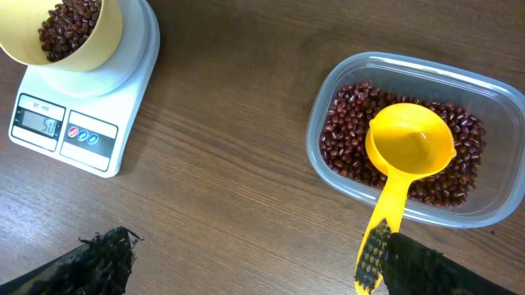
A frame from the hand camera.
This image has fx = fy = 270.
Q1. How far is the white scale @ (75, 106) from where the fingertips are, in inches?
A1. 12.3 in

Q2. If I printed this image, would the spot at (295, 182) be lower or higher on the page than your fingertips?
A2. higher

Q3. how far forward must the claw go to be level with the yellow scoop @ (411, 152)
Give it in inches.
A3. 5.4 in

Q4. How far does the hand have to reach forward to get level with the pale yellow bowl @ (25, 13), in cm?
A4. 24.3 cm

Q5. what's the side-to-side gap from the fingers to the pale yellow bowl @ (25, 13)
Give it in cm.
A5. left 25.3 cm

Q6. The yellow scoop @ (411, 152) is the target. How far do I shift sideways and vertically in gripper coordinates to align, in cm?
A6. right 13.0 cm, then down 2.8 cm

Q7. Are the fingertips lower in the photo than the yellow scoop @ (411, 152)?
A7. yes

